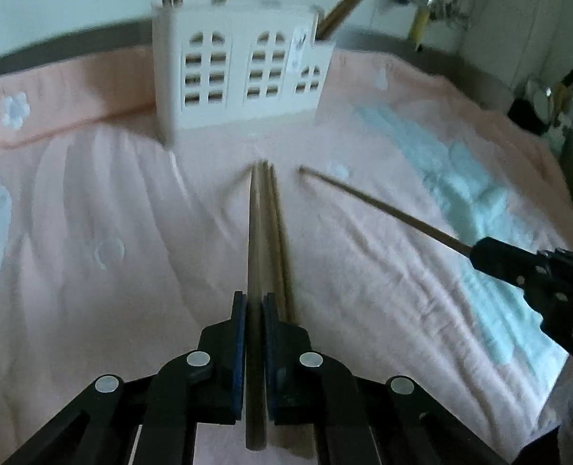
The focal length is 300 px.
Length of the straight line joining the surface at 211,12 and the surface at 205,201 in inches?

6.3

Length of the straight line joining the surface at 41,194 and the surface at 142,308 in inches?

6.3

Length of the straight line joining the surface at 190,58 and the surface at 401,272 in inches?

9.7

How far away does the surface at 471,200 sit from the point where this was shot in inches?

12.3

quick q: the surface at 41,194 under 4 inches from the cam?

Nope

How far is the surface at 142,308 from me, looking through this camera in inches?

6.4

